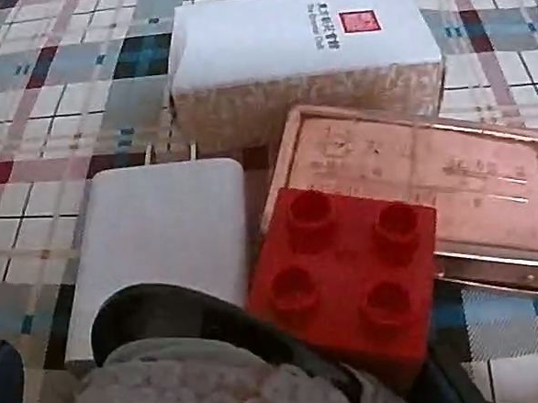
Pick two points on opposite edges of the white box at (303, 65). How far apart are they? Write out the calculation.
Actual span ~ 7.5 cm
Edges: (169, 79), (440, 51)
Span in pixels = sqrt((440 - 169)**2 + (79 - 51)**2) = 272 px
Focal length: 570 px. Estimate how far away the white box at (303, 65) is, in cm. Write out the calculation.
Distance from the camera = focal length * actual span / span in pixels = 570 * 7.5 / 272 = 15.7 cm
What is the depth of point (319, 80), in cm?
14.7
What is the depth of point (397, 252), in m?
0.099
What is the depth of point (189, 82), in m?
0.151
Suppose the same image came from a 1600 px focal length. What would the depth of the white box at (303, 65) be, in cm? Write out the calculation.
Distance from the camera = focal length * actual span / span in pixels = 1600 * 7.5 / 272 = 44.1 cm
